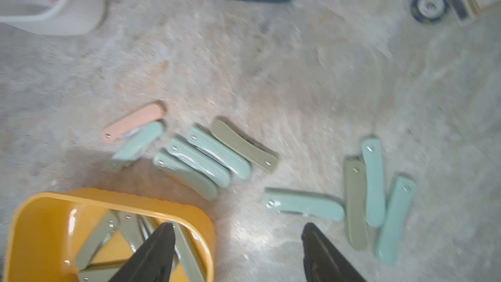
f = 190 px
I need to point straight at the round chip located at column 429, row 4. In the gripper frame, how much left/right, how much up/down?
Right by 9.2 in, then up by 4.0 in.

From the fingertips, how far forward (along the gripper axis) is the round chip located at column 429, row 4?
8.1 in.

